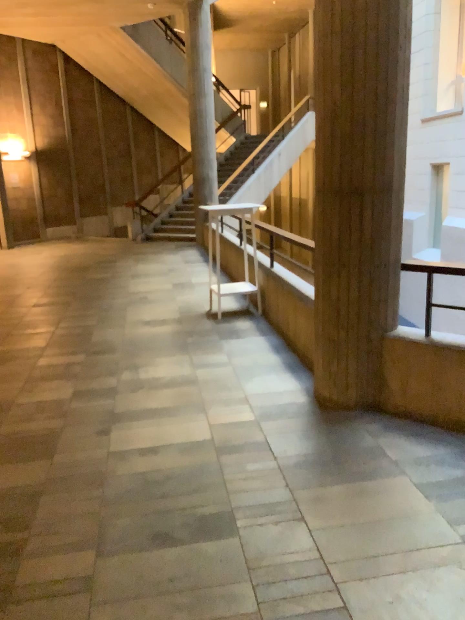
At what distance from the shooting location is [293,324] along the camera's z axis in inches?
171

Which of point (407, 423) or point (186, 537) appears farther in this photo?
point (407, 423)

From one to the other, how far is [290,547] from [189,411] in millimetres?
1417

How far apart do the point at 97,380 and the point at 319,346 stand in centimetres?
175

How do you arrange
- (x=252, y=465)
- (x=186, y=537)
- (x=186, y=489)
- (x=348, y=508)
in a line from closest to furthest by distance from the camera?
1. (x=186, y=537)
2. (x=348, y=508)
3. (x=186, y=489)
4. (x=252, y=465)

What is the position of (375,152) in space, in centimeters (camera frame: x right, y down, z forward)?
(82, -86, 297)

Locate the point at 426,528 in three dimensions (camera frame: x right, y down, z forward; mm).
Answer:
(840, 969, 2244)

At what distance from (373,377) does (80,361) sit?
247cm

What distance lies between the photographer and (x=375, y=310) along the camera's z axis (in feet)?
10.5

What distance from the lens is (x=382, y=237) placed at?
10.2ft

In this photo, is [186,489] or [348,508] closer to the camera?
[348,508]

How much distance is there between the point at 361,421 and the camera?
3.22 m

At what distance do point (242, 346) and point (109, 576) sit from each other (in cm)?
281

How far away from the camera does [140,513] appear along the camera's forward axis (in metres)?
2.40

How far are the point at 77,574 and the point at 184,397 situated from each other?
168 centimetres

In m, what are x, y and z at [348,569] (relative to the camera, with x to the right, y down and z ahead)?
(0.46, 1.04, 2.03)

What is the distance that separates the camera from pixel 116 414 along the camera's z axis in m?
3.42

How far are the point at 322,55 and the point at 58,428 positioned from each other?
2731 mm

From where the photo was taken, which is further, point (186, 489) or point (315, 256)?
point (315, 256)

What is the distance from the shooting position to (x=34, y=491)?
2.60 m

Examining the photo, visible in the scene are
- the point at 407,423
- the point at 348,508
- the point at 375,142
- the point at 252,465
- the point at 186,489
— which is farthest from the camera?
the point at 407,423

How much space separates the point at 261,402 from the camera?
139 inches

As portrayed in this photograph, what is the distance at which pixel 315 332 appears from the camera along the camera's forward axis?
3.49m
